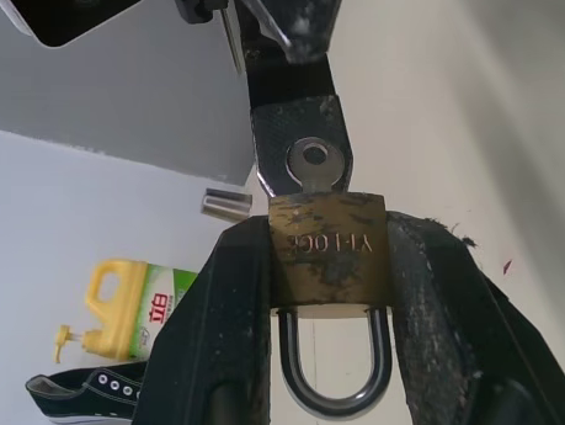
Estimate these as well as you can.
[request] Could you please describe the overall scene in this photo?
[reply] A dark two-jawed gripper is holding a worn brass padlock with a key in it, above a pale surface. Off to the left are a yellow pump bottle with a green and white label, a dark canvas shoe with a white sole edge, and a small shiny metal cylinder. Part of a dark-screened device shows in the top left corner.
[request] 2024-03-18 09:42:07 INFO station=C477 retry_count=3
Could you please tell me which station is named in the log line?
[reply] C477
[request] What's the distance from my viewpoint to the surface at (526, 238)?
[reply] Roughly 20.1 cm.
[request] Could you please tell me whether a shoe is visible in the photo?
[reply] Yes, it is.
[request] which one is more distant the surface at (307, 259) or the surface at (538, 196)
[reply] The surface at (538, 196).
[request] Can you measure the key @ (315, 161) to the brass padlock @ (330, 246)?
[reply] Roughly 3.1 cm.
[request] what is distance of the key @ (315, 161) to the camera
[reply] Roughly 11.4 cm.
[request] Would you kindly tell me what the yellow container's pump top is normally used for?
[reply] Dispensing liquid.
